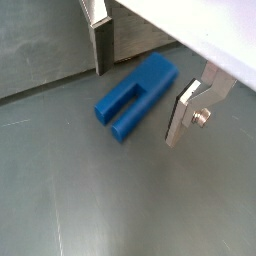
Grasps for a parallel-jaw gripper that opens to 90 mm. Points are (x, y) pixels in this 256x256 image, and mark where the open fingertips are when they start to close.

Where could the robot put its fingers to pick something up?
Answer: [[121, 79], [160, 114]]

